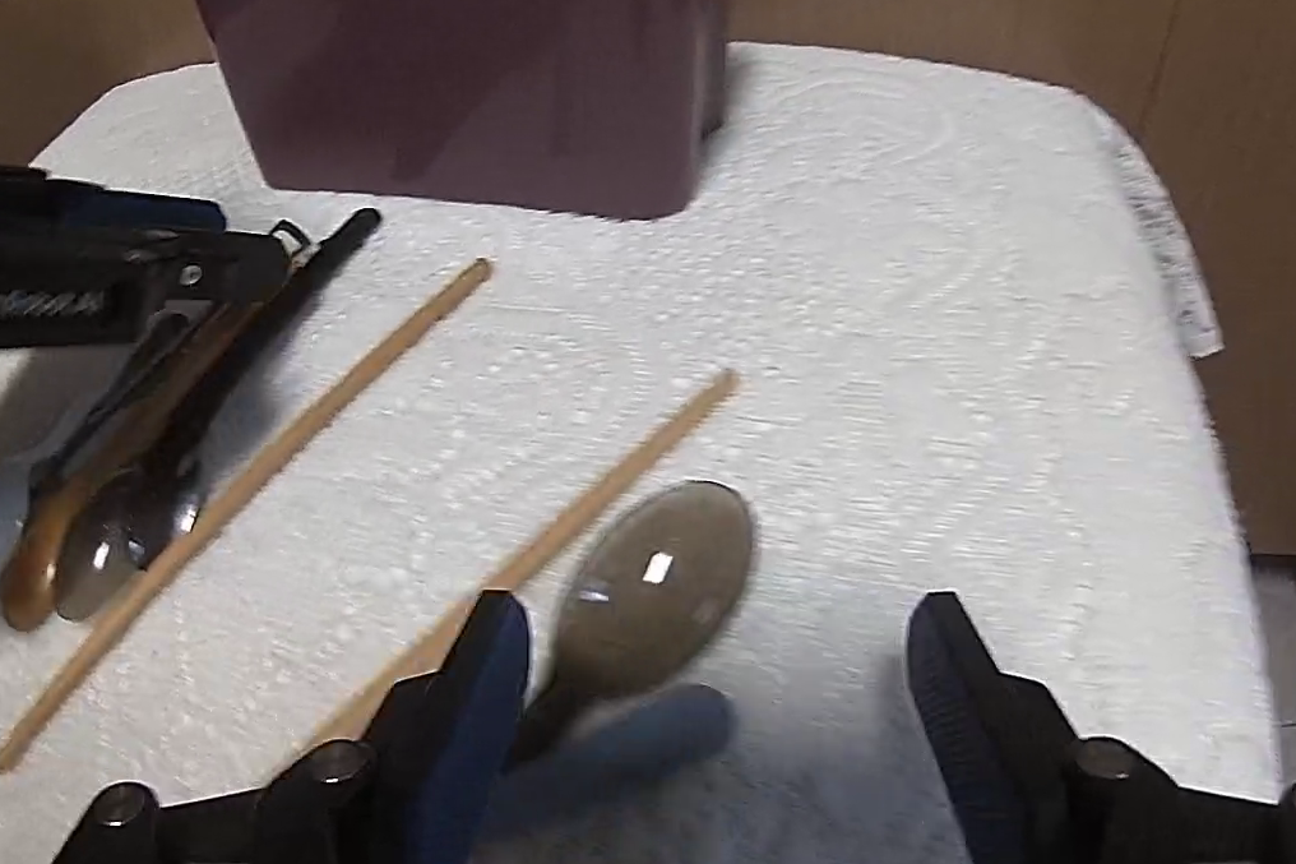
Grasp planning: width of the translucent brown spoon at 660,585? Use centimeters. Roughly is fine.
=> I'd estimate 3 centimeters.
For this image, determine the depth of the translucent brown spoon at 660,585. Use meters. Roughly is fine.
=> Maybe 0.16 meters.
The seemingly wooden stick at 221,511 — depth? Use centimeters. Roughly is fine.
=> 17 centimeters.
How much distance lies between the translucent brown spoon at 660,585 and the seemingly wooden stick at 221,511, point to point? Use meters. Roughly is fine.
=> approx 0.11 meters
